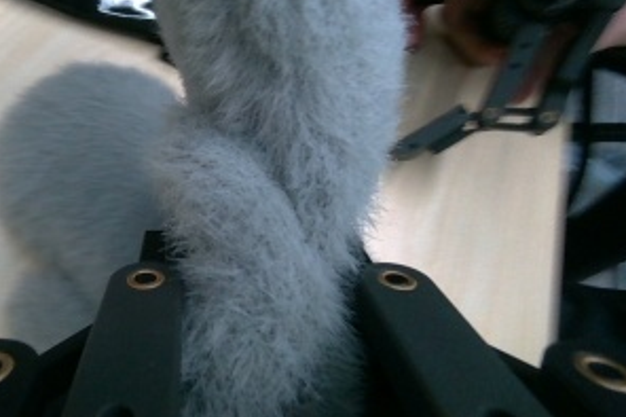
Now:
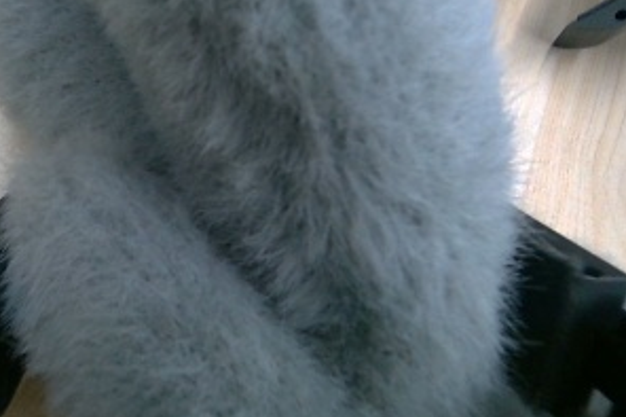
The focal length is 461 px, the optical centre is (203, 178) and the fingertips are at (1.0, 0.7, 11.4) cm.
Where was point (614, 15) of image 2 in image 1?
[409, 145]
